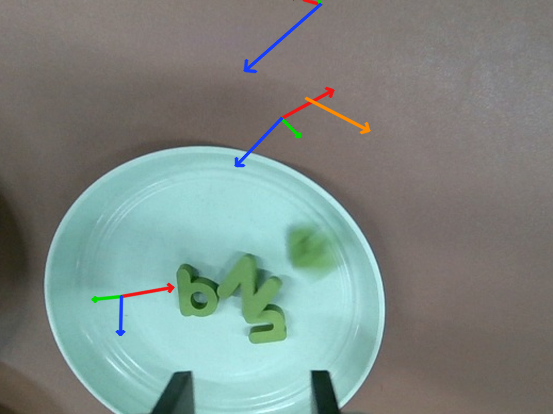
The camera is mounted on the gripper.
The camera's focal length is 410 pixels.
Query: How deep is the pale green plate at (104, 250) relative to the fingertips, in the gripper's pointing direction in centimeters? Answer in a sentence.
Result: In the gripper's forward direction, the gap from the tips to the pale green plate at (104, 250) measures 8.7 cm.
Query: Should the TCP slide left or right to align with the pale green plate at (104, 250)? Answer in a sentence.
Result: Compared with the jaws, the pale green plate at (104, 250) is off to the left.
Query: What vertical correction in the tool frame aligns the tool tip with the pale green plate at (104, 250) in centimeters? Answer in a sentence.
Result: In gripper coordinates, the vertical delta from the gripper's pointing axis to the pale green plate at (104, 250) is 4.4 cm up.
